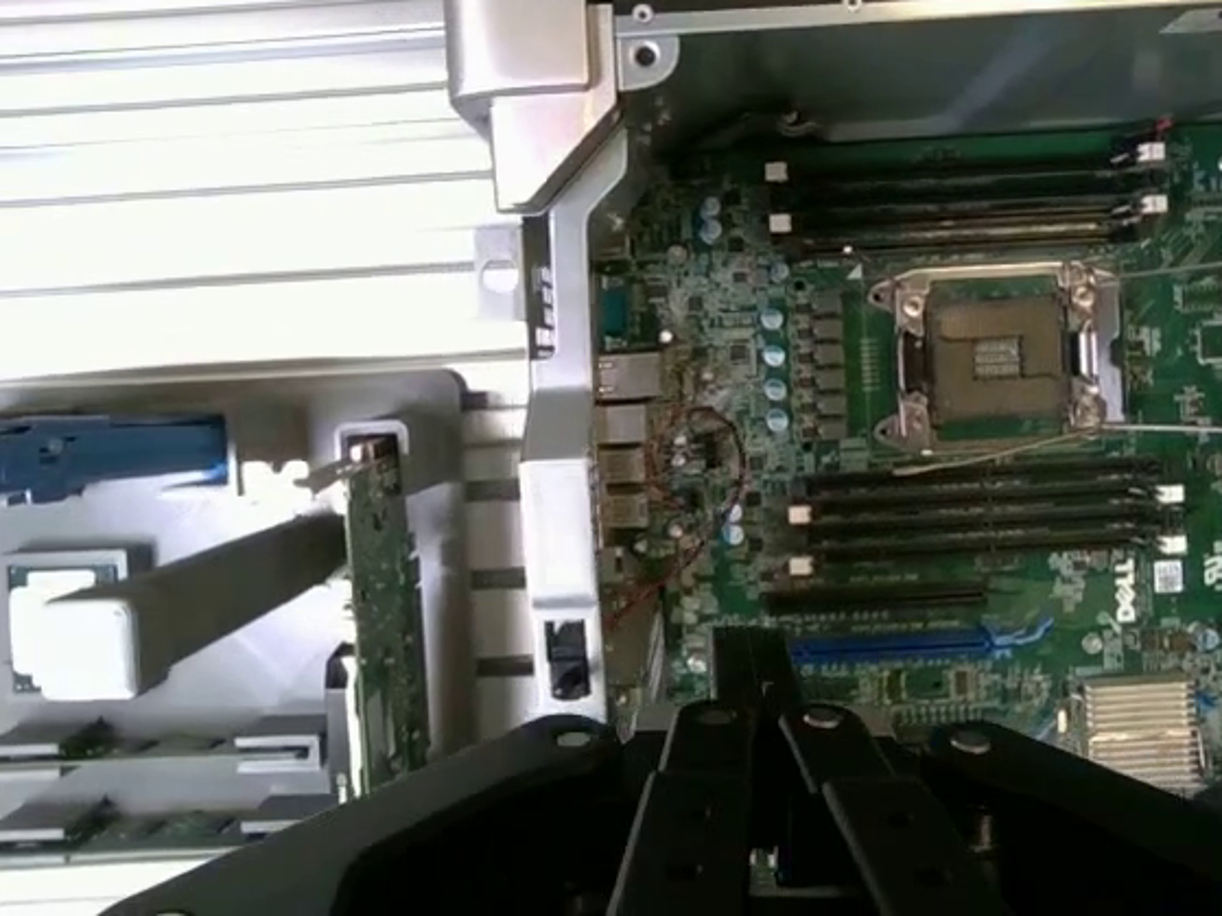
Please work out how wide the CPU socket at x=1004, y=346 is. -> Approx. 8.4 centimetres.
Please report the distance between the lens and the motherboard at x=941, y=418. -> Approx. 35.0 centimetres.
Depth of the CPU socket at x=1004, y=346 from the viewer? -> Approx. 34.9 centimetres.
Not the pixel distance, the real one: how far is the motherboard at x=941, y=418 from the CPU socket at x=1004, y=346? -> Approx. 3.9 centimetres.
